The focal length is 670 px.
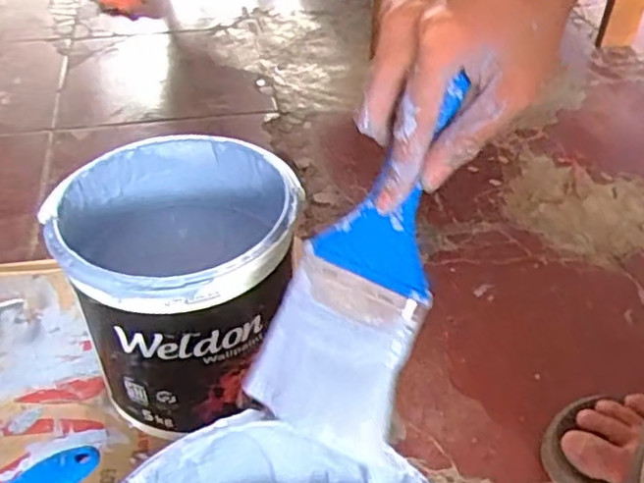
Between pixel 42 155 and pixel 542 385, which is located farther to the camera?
pixel 42 155

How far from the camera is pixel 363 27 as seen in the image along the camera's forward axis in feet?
4.269

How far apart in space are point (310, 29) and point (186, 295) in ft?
3.132

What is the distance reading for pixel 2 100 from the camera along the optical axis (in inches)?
40.79

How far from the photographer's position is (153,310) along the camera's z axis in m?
0.449

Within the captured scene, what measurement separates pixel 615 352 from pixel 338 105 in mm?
561

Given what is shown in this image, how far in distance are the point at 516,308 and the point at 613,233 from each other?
0.189m

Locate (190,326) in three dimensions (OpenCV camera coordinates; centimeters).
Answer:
(-9.0, 5.9, 46.0)

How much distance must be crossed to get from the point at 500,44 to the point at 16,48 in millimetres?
1137

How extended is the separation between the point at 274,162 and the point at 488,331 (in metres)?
0.293

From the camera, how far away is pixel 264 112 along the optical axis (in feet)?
3.322

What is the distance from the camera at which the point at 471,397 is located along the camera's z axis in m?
0.608

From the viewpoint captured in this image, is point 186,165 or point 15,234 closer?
point 186,165

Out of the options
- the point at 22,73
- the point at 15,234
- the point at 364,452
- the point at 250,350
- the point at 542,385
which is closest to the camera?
the point at 364,452

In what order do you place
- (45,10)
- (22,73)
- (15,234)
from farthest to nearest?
(45,10)
(22,73)
(15,234)

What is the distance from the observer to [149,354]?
478mm

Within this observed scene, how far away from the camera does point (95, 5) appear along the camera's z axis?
1.381 meters

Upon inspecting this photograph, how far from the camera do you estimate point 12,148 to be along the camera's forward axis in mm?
936

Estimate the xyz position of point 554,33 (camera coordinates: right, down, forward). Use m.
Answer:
(0.112, -0.101, 0.323)

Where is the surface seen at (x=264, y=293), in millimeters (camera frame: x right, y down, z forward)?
(-41, 37, 478)

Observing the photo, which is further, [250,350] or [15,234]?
[15,234]

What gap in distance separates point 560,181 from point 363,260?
60.5 centimetres

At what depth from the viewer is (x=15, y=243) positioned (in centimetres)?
76.7
